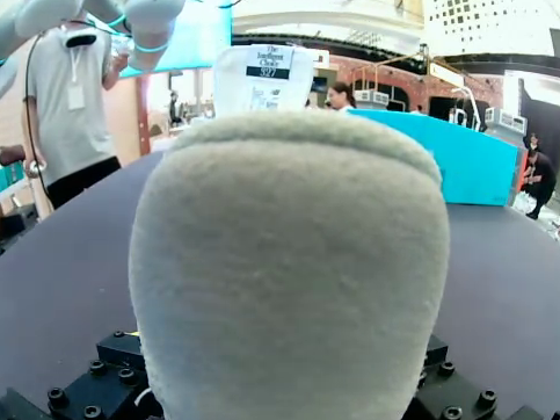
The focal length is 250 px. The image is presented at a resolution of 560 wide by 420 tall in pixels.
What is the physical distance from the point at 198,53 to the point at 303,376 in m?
1.569

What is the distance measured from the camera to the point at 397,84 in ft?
16.625

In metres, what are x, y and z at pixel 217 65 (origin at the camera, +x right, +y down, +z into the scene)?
(-0.047, -0.113, 0.162)

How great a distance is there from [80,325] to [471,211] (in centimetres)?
53.5

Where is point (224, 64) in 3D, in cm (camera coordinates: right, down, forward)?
(-4.1, -11.3, 16.1)

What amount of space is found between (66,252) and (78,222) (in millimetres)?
96

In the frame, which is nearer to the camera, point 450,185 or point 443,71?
point 450,185

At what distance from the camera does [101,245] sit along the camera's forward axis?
8.71 inches

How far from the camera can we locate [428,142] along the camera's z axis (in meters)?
0.315

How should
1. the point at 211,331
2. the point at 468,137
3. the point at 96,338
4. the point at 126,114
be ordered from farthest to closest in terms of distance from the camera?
the point at 126,114 → the point at 468,137 → the point at 96,338 → the point at 211,331

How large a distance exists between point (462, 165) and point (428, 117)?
0.368ft

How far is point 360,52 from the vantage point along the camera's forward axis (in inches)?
198.35

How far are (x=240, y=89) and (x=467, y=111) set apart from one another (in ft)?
18.655

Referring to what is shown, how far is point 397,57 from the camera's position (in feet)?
16.100

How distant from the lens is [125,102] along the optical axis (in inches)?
125.32

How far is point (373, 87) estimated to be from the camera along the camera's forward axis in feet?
17.341

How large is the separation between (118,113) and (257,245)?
424.9 cm

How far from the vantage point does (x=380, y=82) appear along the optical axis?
5.170 meters

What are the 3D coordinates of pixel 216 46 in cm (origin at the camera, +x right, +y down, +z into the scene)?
(-36.9, -98.9, 119.7)

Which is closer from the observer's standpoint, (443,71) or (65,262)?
(65,262)

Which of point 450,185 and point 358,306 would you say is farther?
point 450,185

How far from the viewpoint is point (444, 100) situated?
4301 millimetres

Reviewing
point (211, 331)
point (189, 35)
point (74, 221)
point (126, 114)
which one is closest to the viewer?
point (211, 331)
